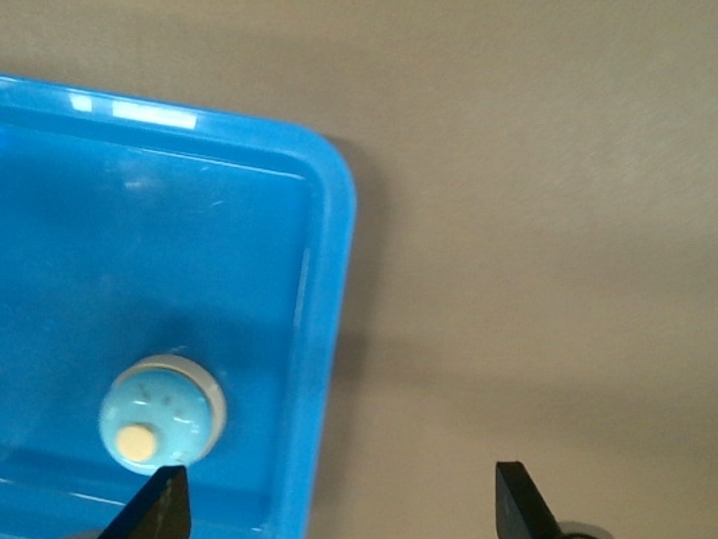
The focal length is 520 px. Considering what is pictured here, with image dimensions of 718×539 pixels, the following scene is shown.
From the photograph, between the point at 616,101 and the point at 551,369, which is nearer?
the point at 616,101

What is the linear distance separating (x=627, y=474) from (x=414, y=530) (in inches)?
5.01

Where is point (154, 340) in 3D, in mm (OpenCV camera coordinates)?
(-115, 40, 296)

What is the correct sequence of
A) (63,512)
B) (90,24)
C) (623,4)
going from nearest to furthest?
(623,4) < (90,24) < (63,512)

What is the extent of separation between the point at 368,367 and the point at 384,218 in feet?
0.271

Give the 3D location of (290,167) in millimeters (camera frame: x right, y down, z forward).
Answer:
(-34, -50, 260)

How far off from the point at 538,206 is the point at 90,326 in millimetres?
254

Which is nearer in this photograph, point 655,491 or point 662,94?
point 662,94

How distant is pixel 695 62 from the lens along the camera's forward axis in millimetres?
245

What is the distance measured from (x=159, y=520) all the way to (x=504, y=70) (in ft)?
0.775

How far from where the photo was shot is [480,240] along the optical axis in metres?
0.270

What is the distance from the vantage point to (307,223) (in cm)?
27.4

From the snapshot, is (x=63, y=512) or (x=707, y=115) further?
(x=63, y=512)

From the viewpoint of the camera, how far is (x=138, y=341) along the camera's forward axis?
297mm

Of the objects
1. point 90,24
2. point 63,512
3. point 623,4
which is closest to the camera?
point 623,4

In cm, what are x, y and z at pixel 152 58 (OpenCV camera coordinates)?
(-10.5, -10.7, 26.9)

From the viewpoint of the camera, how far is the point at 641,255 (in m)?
0.264

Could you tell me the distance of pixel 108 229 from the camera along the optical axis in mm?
286

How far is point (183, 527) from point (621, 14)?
278 mm

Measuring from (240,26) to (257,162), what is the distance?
0.067 m

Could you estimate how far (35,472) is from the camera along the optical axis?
1.051 ft

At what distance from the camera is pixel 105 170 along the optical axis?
28.0 centimetres

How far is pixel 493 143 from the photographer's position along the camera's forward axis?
0.855 feet
